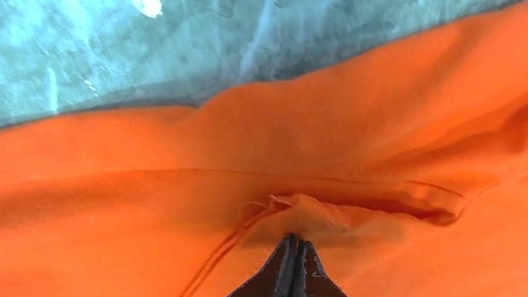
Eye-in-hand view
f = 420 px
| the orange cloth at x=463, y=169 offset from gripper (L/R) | 2 in to the right |
